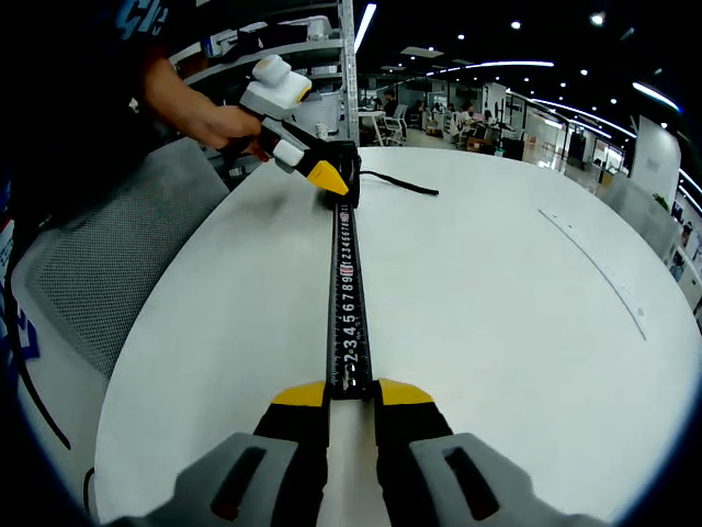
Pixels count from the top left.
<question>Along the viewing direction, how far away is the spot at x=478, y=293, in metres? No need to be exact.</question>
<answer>0.18 m.</answer>
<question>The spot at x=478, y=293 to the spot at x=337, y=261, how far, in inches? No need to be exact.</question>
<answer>5 in.</answer>
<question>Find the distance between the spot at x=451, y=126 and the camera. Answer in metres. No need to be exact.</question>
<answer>3.99 m.</answer>
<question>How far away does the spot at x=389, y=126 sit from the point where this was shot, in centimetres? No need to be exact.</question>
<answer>372 cm.</answer>
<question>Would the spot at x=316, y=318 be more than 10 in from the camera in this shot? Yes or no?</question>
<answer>No.</answer>
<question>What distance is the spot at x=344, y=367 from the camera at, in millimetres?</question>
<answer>123 mm.</answer>
